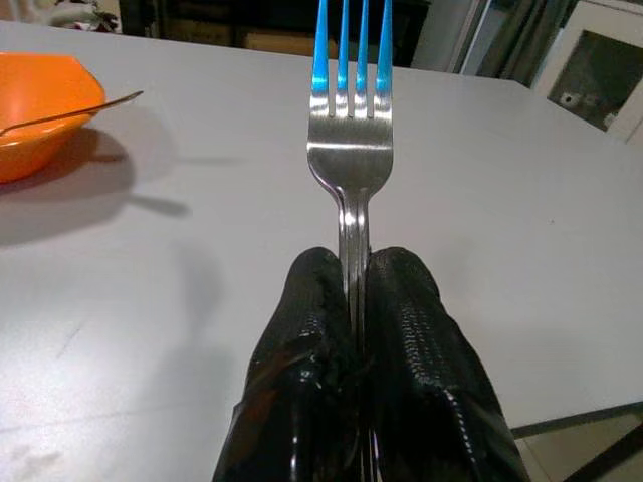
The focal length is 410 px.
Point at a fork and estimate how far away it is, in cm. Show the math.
Location: (349, 146)
Edge pixels: (317, 179), (386, 179)
Size in the image = 386 - 317 = 69 px
Real size: about 1.9 cm
Distance from the camera = focal length * real size / size in the image = 410 * 1.9 / 69 = 11.3 cm
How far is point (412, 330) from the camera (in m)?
0.066
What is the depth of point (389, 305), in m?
0.072
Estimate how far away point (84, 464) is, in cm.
17.2
